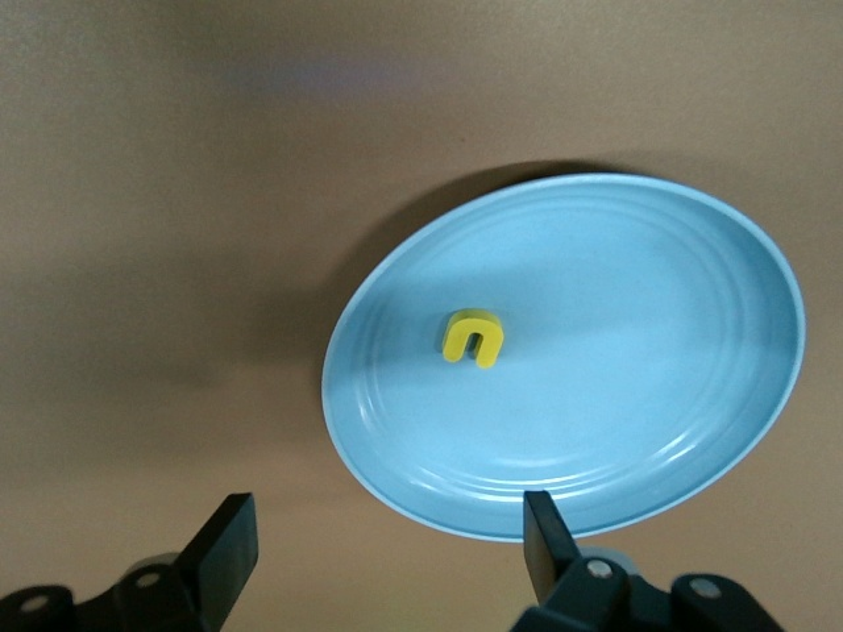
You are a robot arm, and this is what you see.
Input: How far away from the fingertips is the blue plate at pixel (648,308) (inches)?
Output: approx 5.3in
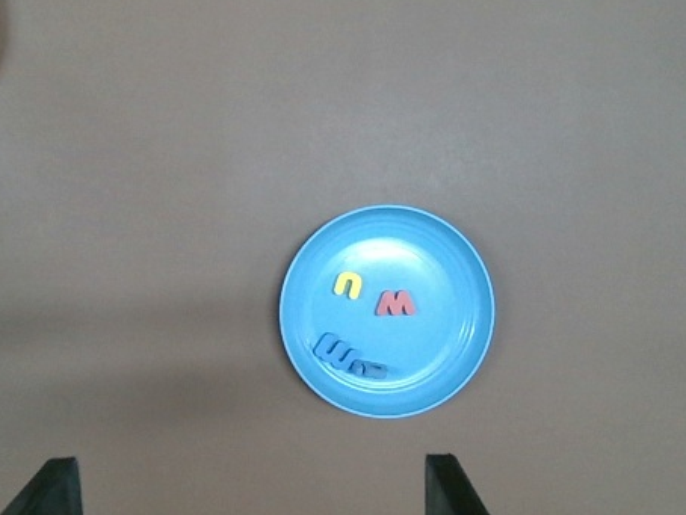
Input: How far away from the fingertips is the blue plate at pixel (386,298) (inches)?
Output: approx 15.9in
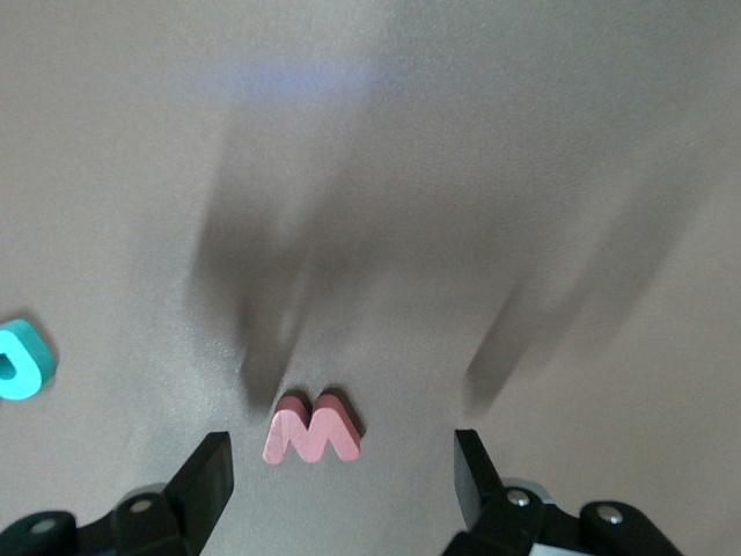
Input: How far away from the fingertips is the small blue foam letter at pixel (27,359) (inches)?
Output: approx 4.3in
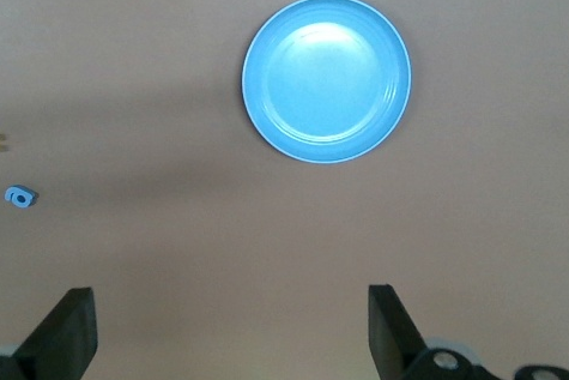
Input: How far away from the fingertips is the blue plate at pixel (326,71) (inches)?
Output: approx 16.7in
